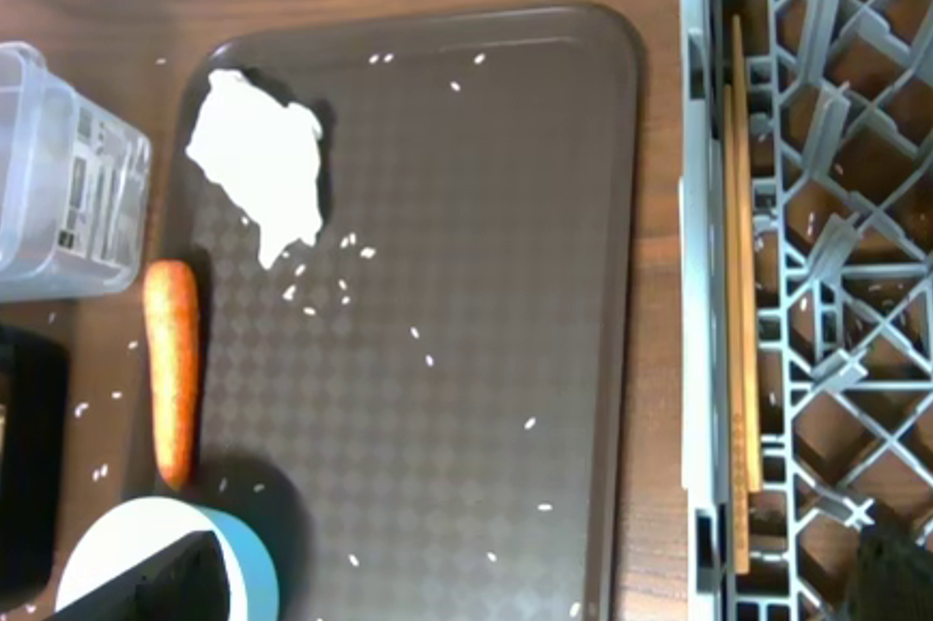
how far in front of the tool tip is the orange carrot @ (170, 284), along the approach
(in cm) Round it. about 32 centimetres
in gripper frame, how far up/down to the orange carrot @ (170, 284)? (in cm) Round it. down 8 centimetres
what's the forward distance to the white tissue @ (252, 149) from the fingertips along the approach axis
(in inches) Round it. about 15 inches
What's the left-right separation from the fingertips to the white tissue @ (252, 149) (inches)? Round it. left 7 inches
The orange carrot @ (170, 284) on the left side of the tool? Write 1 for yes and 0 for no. 1
